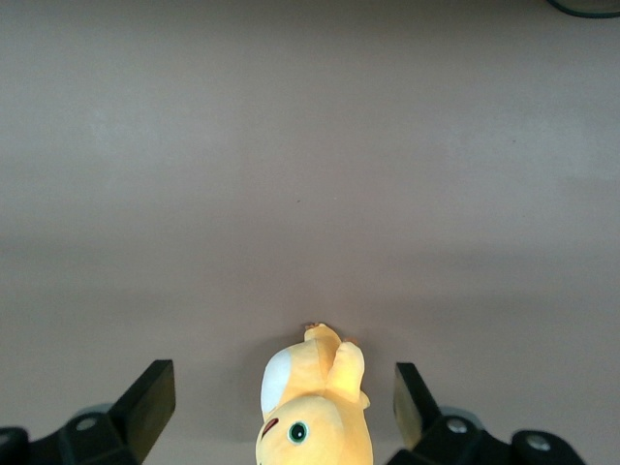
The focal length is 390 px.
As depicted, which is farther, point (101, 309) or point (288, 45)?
point (101, 309)

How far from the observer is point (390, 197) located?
51.4cm

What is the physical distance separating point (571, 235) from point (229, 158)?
470 mm

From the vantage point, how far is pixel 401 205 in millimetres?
515

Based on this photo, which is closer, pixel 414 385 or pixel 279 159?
pixel 414 385

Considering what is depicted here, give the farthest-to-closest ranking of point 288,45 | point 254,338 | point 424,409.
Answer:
point 254,338 → point 288,45 → point 424,409

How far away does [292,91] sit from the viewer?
1.639 feet

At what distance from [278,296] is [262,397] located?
137mm

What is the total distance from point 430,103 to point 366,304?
0.923ft

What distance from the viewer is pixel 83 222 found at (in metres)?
0.53

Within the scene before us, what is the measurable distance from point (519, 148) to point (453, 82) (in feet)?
0.40

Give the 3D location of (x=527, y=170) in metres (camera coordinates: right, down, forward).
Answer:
(0.279, -0.079, 0.510)

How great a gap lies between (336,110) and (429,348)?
1.147 ft

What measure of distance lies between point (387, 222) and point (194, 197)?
262 mm

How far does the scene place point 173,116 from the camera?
1.659 ft

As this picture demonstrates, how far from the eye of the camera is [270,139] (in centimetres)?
50.6

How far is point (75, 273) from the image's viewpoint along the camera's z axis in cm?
53.7

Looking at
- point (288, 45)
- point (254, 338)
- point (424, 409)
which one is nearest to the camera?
point (424, 409)

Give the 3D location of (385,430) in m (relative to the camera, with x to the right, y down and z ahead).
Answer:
(0.104, 0.302, 0.580)

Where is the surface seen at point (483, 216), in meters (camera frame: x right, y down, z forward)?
(0.225, -0.018, 0.516)

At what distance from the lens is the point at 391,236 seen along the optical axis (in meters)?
0.52

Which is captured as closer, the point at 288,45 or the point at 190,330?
the point at 288,45

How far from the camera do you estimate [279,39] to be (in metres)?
0.49
